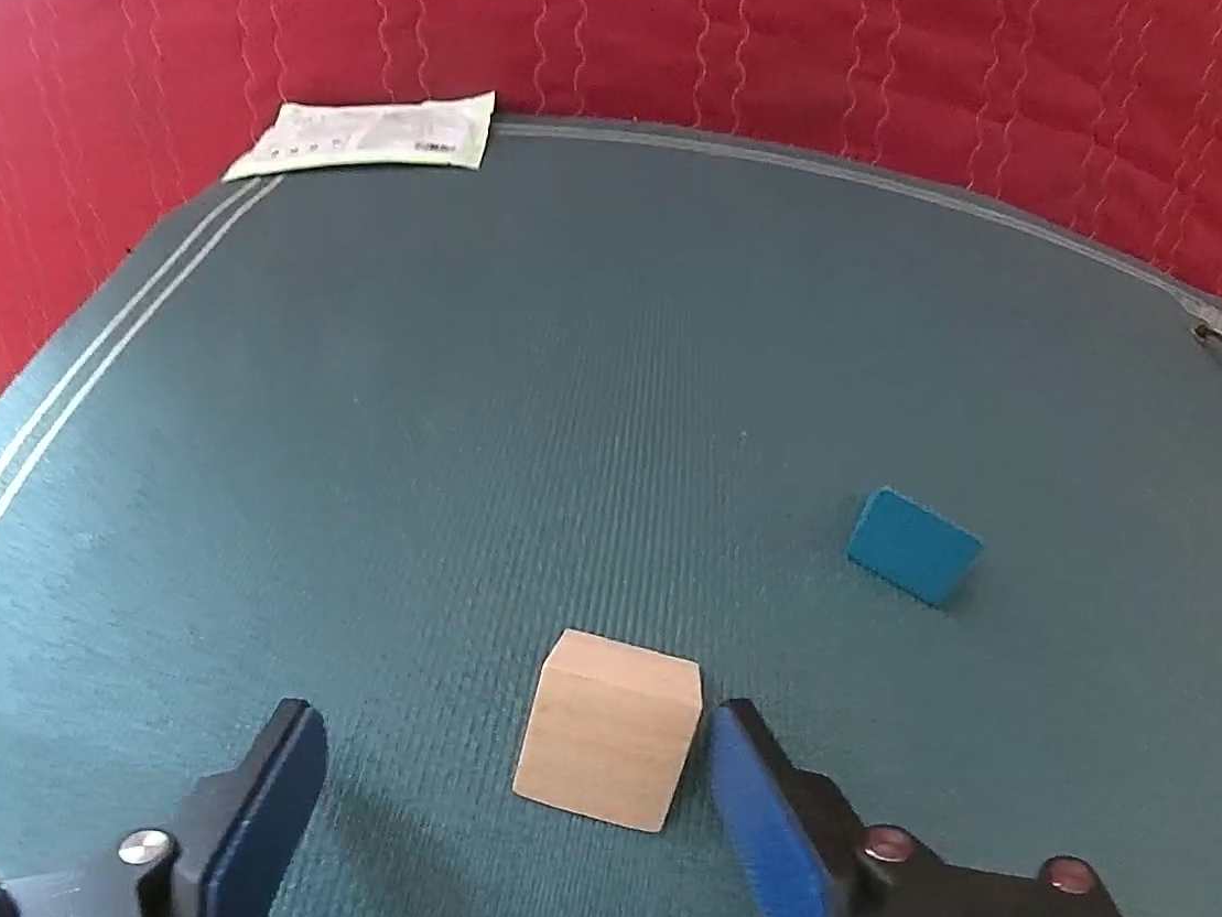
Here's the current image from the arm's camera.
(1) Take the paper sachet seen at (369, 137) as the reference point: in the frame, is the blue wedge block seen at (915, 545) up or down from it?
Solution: down
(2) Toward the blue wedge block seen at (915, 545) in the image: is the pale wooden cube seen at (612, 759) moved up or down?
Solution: up
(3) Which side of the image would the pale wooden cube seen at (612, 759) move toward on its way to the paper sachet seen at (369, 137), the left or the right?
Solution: left
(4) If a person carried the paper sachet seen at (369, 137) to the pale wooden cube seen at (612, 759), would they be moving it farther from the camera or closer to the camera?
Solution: closer
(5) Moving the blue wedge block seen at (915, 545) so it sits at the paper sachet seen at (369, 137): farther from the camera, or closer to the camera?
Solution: farther
